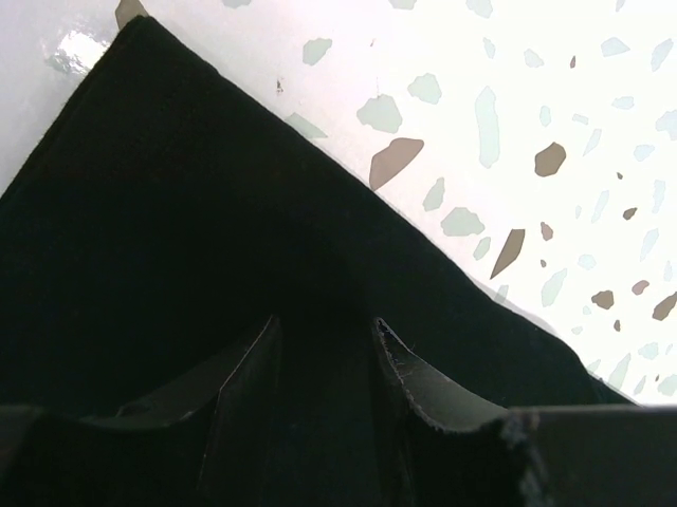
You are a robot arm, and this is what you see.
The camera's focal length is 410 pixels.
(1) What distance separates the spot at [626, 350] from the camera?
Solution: 24.2 cm.
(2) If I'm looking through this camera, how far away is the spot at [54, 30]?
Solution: 10.9 cm.
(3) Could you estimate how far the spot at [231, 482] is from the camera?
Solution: 8.0 cm.
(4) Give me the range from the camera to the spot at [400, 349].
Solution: 10.9 cm.
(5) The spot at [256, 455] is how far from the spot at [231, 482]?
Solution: 2.5 cm.
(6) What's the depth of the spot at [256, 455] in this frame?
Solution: 10.3 cm.
